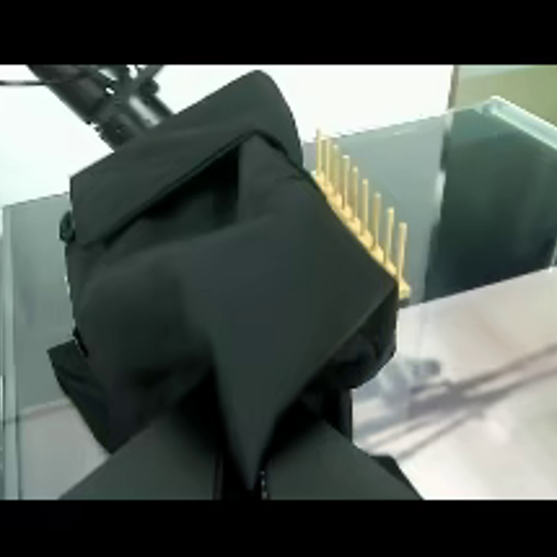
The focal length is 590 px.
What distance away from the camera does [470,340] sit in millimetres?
654

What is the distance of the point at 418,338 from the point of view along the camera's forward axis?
66.2 centimetres

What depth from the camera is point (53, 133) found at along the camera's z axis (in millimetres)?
1002

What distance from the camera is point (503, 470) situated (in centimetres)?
52.0

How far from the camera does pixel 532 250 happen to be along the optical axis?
0.79 metres

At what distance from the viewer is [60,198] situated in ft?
3.33

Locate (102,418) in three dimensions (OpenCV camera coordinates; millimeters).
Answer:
(-171, 136, 560)

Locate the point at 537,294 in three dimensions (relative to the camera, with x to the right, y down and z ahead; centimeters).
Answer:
(30.0, 1.9, 71.6)

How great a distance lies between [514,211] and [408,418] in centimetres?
43.2

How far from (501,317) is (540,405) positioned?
0.434ft

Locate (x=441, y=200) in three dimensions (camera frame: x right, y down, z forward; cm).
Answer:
(24.1, -11.5, 91.2)

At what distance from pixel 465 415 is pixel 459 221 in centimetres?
36.4

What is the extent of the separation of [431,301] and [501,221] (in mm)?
218

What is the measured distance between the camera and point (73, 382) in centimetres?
60.9

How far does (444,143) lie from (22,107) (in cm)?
72.1

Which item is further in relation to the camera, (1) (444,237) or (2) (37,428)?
(1) (444,237)

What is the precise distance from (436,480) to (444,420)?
6.8 centimetres

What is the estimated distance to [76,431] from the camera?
569 mm

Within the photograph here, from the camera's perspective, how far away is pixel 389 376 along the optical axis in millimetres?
617

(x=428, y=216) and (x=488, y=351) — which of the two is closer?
(x=488, y=351)
